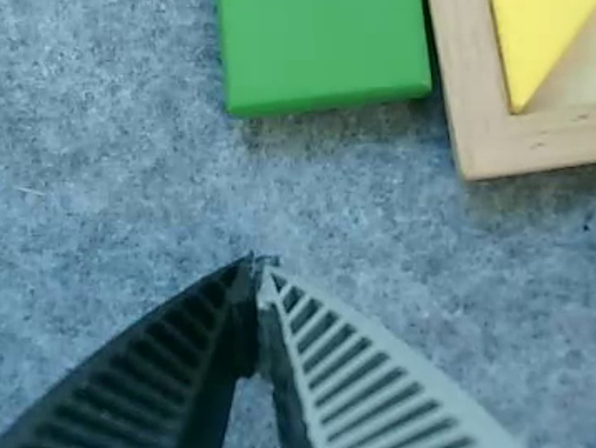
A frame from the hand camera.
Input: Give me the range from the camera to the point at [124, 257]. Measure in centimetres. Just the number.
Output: 13.4
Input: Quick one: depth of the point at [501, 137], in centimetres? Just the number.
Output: 11.9
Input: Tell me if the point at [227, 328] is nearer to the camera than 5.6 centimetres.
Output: no
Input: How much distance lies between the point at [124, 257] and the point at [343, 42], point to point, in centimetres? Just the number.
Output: 5.4
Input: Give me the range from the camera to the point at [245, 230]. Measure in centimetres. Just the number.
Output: 13.2
